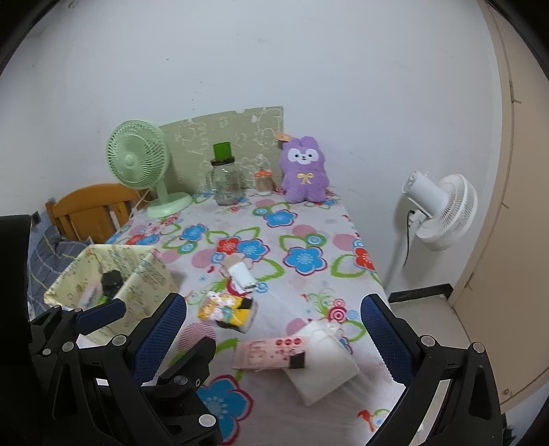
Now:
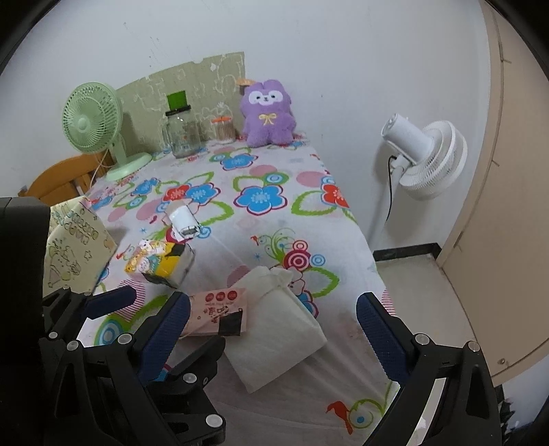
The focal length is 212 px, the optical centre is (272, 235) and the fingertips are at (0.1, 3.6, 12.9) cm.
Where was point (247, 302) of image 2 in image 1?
[307, 346]
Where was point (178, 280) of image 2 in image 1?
[247, 327]
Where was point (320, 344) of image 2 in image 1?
[355, 372]
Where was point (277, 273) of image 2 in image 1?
[325, 326]
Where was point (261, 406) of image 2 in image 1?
[316, 414]
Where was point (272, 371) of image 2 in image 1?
[323, 391]
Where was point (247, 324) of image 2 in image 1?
[308, 361]
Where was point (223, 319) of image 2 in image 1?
[292, 358]
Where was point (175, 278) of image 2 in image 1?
[245, 326]
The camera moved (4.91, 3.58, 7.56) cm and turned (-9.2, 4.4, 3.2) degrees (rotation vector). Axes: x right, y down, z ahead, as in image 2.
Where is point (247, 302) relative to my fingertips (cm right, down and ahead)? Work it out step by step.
Same point in image 1: (307, 346)
Lens distortion: too large to triangulate
Depth: about 15.6 cm
Right of the camera: about -1.9 cm
Down from the camera: about 5.2 cm
Offset = (right, down, depth) - fingertips = (-1.9, 5.2, 15.6) - (0.1, 3.6, 12.9) = (-2.0, 1.6, 2.7) cm
If I closed now, would that point be between the fingertips? no
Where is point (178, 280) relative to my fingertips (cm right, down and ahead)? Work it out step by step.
Same point in image 1: (247, 327)
Lens distortion: too large to triangulate
Depth: about 20.2 cm
Right of the camera: about -9.8 cm
Down from the camera: about 4.7 cm
Offset = (right, down, depth) - fingertips = (-9.8, 4.7, 20.2) - (0.1, 3.6, 12.9) = (-9.9, 1.1, 7.3) cm
If I closed now, would that point be between the fingertips? no
